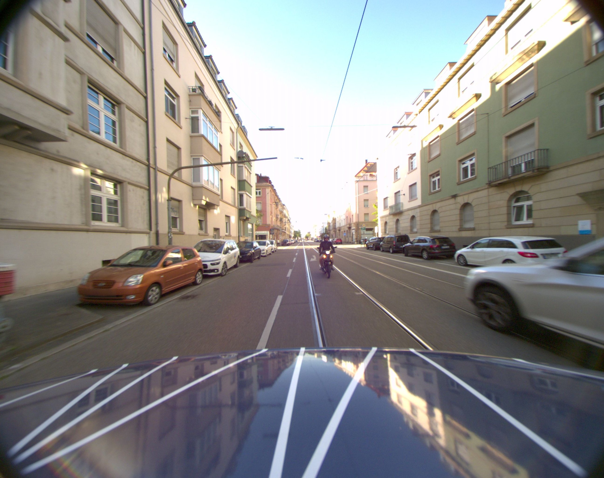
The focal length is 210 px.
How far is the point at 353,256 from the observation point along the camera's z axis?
64.4 feet

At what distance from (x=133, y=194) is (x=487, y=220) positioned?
809 inches

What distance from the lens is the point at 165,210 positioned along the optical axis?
11.6 m

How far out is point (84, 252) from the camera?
7330 mm

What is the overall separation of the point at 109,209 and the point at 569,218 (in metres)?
20.4

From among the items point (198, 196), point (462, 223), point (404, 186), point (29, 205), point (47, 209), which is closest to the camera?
point (29, 205)

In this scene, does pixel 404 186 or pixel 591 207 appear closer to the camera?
pixel 591 207

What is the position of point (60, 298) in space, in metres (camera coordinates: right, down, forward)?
(-6.93, 1.63, 6.06)

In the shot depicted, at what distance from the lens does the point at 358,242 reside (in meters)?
49.7

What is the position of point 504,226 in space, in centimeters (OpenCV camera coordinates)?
(1239, -90, 1306)

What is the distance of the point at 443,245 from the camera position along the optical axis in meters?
13.9

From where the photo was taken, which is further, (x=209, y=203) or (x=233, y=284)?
(x=209, y=203)

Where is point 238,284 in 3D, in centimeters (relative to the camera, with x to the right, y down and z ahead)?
(-254, 171, 837)

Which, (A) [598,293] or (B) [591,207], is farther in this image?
(B) [591,207]

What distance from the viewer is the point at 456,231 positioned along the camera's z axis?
56.1 feet

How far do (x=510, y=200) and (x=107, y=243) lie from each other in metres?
20.6

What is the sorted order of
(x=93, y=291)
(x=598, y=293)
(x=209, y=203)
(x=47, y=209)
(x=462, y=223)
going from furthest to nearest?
1. (x=462, y=223)
2. (x=209, y=203)
3. (x=47, y=209)
4. (x=93, y=291)
5. (x=598, y=293)

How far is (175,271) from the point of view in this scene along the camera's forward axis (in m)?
6.45

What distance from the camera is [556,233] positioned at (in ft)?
34.2

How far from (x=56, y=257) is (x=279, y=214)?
54.9m

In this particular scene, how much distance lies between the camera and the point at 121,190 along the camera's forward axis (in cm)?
885

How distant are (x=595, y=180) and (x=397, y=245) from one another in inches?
474

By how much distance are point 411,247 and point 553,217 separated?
7.38 meters
